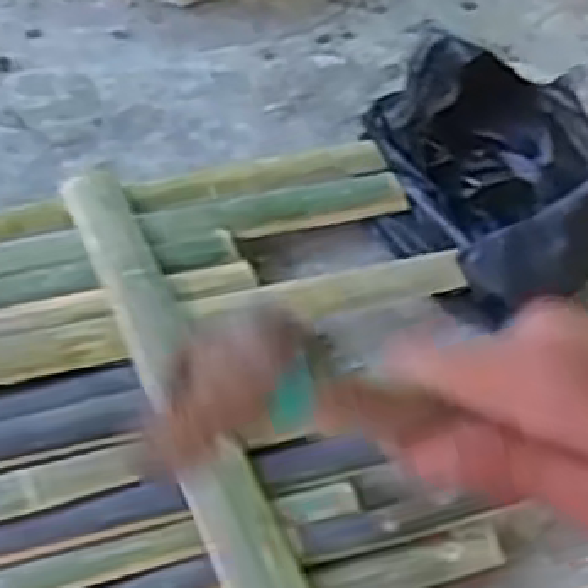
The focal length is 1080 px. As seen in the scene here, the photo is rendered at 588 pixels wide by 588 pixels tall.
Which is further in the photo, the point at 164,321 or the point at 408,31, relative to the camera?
the point at 408,31

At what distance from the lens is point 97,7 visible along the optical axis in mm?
1001

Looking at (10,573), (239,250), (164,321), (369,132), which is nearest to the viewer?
(10,573)

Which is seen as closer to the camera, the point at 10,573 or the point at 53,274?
the point at 10,573

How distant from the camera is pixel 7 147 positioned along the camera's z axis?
0.836 m

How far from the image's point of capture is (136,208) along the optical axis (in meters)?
0.724

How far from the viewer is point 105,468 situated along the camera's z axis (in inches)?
22.15

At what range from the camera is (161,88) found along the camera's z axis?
88.9 cm

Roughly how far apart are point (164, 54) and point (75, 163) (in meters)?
0.179

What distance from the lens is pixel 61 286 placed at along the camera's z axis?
66.1 centimetres

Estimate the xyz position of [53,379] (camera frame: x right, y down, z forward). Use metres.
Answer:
(-0.132, 0.047, 0.609)

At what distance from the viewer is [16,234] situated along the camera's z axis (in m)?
0.704

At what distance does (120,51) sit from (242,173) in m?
0.251

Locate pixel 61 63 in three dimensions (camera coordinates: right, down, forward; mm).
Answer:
(-199, -198, 929)

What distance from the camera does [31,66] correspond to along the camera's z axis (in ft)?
3.039

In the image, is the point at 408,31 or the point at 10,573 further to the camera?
the point at 408,31

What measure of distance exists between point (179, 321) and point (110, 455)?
94 mm

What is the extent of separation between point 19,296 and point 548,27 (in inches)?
22.07

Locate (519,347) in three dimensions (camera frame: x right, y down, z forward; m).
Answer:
(0.072, 0.017, 0.343)

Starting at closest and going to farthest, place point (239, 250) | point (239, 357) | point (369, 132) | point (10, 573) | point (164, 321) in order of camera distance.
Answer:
1. point (239, 357)
2. point (10, 573)
3. point (164, 321)
4. point (239, 250)
5. point (369, 132)

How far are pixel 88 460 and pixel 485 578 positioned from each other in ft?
0.680

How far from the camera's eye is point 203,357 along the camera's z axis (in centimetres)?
29.8

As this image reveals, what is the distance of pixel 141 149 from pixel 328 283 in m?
0.232
